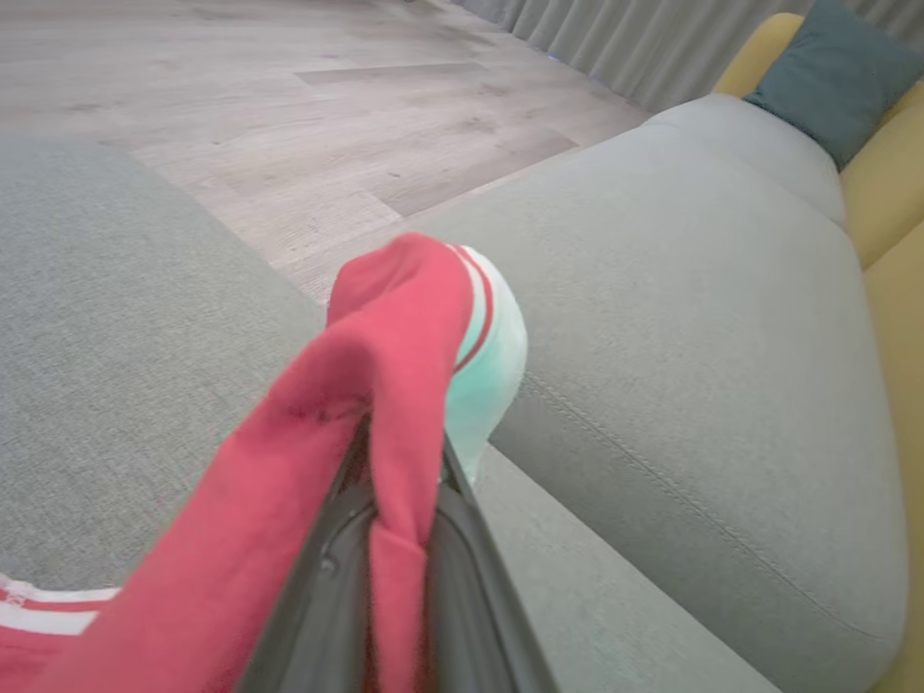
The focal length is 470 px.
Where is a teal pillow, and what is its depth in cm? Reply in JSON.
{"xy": [842, 73], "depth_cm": 166.2}
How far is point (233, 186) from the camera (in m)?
1.029
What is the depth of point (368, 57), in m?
1.864
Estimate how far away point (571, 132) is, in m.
2.057
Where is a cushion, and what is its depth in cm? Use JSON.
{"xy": [697, 426], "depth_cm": 38.2}
